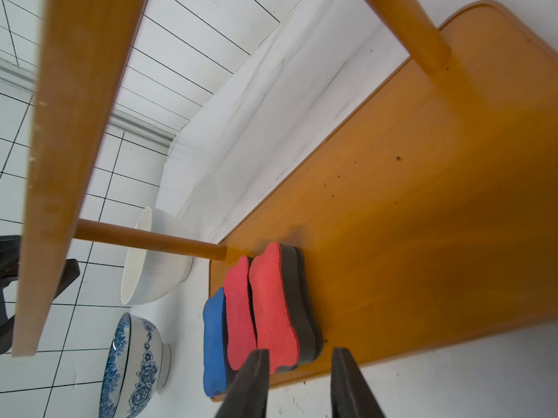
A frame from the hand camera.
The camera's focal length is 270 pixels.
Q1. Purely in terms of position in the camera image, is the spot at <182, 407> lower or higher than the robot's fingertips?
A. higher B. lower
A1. B

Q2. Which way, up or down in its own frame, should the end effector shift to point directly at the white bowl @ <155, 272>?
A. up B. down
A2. B

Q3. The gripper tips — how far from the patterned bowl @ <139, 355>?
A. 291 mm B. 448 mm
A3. A

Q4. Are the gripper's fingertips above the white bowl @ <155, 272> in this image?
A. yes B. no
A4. B

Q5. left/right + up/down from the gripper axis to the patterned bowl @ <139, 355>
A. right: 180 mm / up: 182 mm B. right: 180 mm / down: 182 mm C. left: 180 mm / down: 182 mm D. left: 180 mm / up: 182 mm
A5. C

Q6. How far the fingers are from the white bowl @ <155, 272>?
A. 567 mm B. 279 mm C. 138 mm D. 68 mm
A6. B

